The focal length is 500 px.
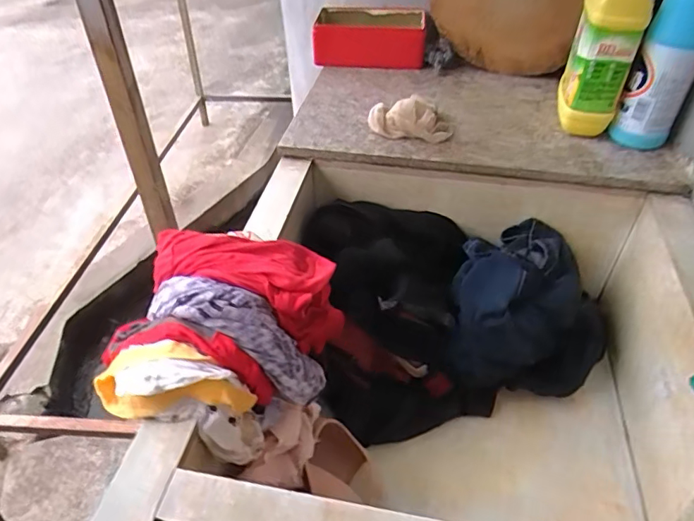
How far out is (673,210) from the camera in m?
0.636

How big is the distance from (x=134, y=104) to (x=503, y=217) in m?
0.520

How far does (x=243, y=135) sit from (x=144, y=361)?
221.0 cm

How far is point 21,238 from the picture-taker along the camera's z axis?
196.5 centimetres

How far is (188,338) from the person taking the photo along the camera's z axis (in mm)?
444

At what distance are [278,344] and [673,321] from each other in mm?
447

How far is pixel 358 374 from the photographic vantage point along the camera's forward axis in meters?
0.614

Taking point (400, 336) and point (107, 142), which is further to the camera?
point (107, 142)

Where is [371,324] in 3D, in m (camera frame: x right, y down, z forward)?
(0.032, 0.083, 0.648)

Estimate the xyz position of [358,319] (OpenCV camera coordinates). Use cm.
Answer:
(1.5, 7.7, 64.8)

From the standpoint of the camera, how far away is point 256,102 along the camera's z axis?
8.618 ft

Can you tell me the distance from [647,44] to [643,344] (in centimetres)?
39.1

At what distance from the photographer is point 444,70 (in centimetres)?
91.9

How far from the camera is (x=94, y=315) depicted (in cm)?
174.3

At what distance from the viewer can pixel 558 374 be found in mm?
634

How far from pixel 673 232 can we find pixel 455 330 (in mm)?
285

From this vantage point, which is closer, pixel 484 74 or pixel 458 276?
pixel 458 276

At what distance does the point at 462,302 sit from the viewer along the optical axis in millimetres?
656

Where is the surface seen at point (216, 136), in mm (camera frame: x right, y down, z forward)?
(-641, -606, 2437)

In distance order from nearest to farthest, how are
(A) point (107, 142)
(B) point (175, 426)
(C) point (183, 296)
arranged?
(B) point (175, 426)
(C) point (183, 296)
(A) point (107, 142)

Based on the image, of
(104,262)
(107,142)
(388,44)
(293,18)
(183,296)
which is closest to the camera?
(183,296)

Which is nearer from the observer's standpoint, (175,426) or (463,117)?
(175,426)

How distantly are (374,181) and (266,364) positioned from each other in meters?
0.353
